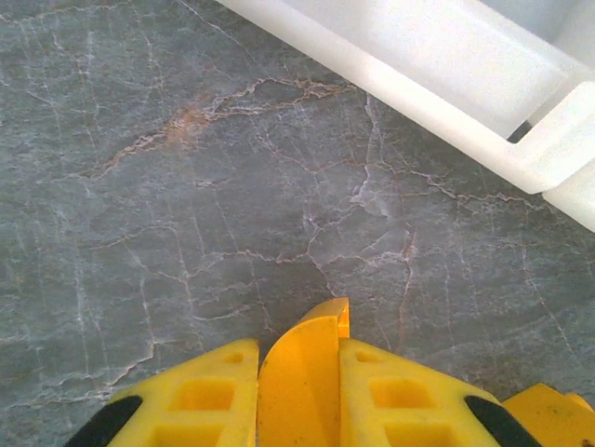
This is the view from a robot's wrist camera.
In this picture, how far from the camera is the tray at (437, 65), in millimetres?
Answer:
84 mm
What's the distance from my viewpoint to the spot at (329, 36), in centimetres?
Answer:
8.9 cm
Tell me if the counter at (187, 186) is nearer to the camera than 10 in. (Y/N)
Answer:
Y
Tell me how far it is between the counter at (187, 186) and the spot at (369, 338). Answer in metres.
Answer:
0.077 m
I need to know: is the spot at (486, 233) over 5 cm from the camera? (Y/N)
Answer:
Y
